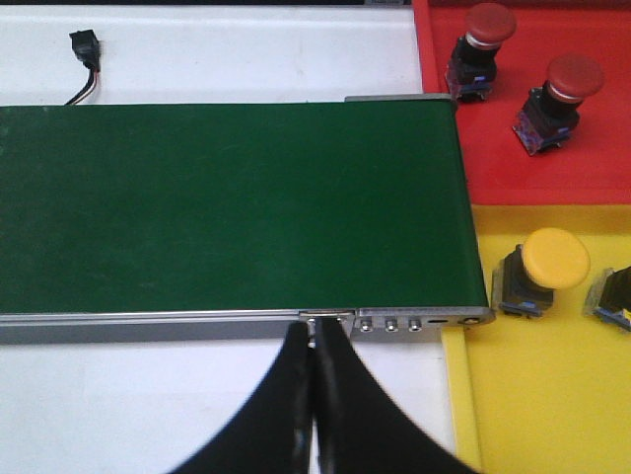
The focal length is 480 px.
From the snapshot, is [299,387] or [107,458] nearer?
[299,387]

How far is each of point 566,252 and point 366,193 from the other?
0.397 ft

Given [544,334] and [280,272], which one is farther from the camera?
[544,334]

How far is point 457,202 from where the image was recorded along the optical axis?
30.8cm

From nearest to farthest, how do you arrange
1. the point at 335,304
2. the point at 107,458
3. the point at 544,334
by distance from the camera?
the point at 335,304, the point at 107,458, the point at 544,334

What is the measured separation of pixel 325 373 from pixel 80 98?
16.05 inches

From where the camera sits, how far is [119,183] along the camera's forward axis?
312 mm

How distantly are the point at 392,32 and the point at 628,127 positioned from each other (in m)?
0.219

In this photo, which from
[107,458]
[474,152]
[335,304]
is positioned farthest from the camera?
[474,152]

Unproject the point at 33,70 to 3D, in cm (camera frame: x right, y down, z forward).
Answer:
(-25.1, -13.9, 44.1)

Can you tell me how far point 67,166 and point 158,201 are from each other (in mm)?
67

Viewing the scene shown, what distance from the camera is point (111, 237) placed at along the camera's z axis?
296mm

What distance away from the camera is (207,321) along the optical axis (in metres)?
0.280

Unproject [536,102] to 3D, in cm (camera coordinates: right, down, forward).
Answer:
(17.0, -9.3, 37.1)

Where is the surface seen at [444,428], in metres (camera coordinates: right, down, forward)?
(0.085, 0.130, 0.314)

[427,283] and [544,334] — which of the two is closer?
[427,283]

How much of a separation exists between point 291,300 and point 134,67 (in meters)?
0.288

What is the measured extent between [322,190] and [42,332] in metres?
0.192

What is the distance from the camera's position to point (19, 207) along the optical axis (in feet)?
0.999

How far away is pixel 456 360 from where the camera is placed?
0.305 metres

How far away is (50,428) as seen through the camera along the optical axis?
31.5cm

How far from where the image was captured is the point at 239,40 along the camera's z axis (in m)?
0.455

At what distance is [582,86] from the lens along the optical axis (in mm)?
332
